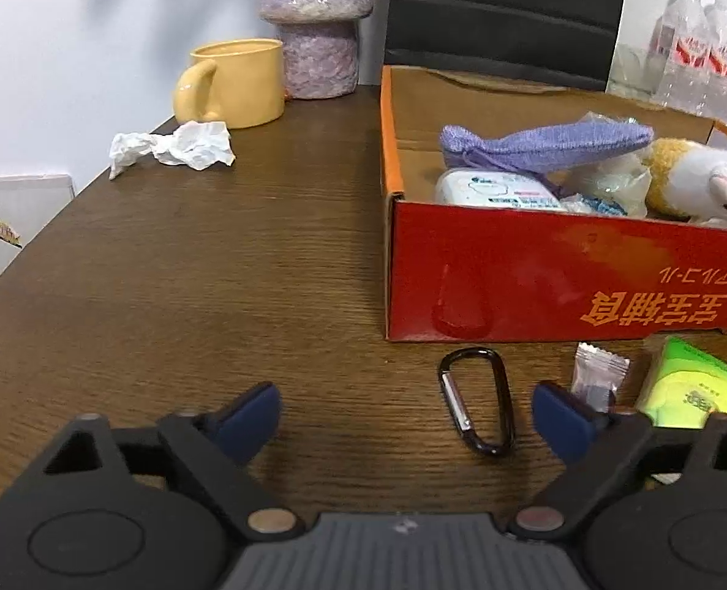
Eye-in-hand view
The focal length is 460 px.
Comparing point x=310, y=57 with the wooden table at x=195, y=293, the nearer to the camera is the wooden table at x=195, y=293.
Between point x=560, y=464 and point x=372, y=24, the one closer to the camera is point x=560, y=464.
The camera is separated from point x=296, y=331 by 8 inches.
